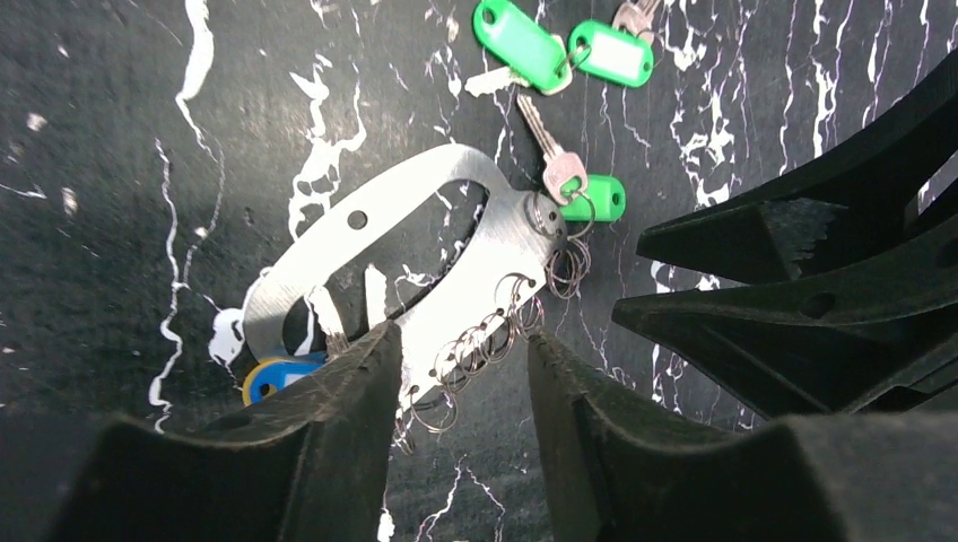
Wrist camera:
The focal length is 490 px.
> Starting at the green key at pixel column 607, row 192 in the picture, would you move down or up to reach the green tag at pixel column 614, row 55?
up
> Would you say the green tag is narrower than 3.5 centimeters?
yes
